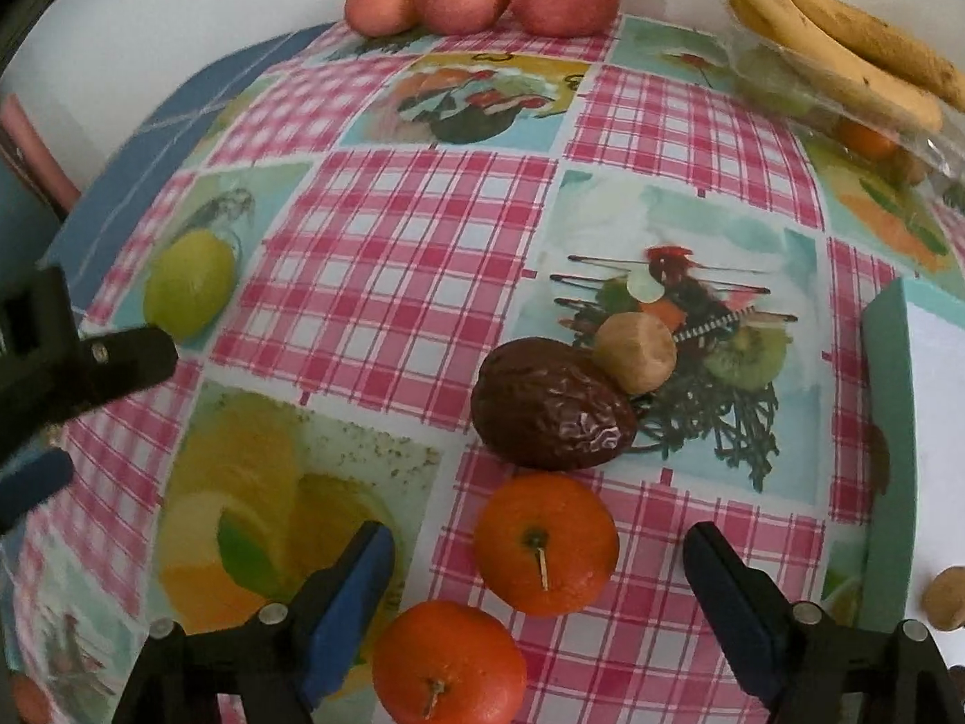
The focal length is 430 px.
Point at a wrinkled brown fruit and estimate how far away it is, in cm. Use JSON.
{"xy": [552, 404], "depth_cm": 10.1}
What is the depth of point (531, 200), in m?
0.15
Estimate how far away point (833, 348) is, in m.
0.13
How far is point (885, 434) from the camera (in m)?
0.10
